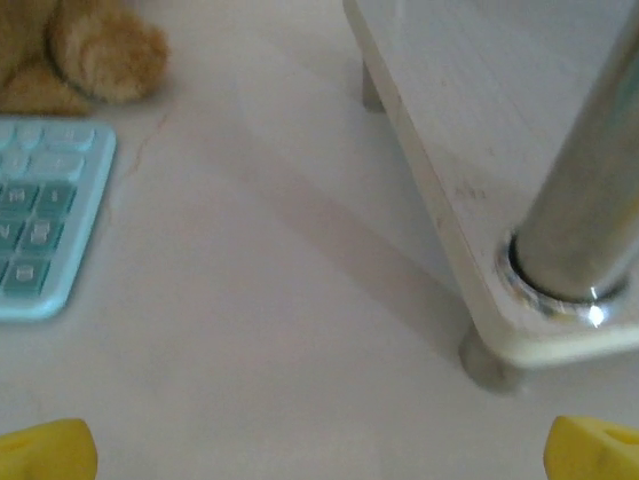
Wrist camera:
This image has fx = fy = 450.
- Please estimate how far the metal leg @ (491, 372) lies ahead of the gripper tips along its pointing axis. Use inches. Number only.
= 2.1
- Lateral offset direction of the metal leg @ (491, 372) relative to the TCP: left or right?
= right
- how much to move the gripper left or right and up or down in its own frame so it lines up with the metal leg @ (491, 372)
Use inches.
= right: 2.3, down: 0.9
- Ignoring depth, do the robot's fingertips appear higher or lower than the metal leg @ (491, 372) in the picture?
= lower
